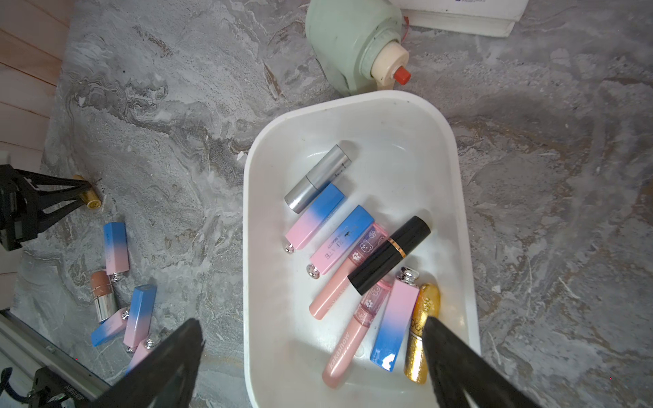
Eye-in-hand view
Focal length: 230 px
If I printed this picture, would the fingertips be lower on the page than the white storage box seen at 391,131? yes
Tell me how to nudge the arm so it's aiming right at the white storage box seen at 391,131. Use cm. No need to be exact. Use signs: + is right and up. (7, 5)
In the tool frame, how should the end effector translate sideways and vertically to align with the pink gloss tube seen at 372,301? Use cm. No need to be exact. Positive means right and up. (5, -8)
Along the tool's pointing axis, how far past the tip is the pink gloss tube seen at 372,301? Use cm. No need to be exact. 9
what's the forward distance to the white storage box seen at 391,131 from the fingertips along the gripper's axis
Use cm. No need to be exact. 15
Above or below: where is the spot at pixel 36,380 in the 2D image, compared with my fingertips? below
